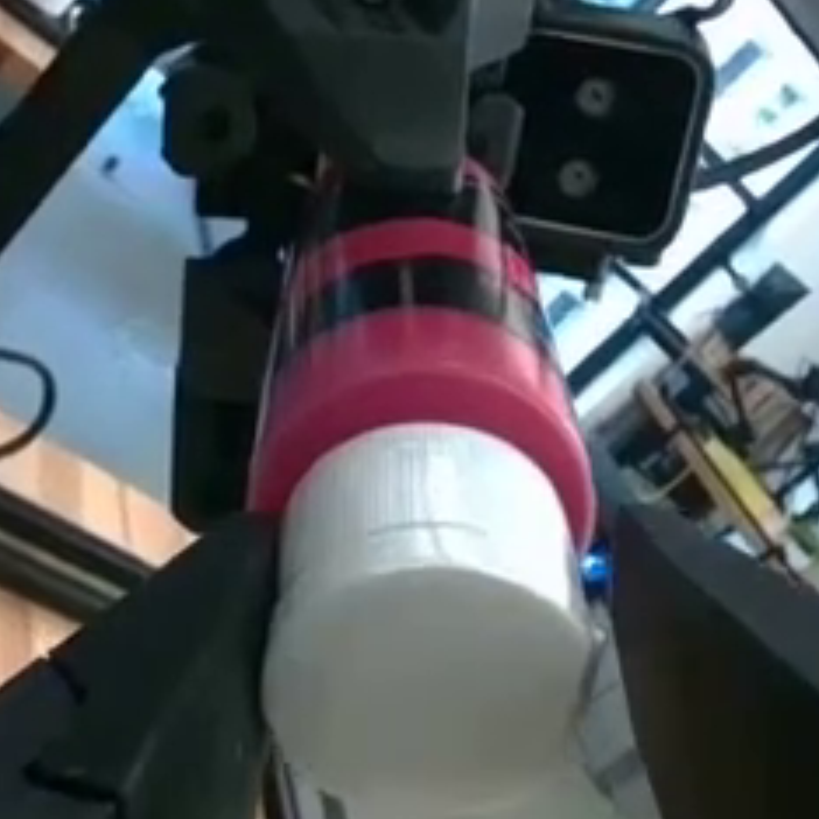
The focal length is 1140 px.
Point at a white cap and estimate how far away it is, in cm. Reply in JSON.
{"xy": [432, 635], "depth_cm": 8.9}
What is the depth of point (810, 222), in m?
4.587
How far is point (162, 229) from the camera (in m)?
4.232
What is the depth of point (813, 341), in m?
4.439
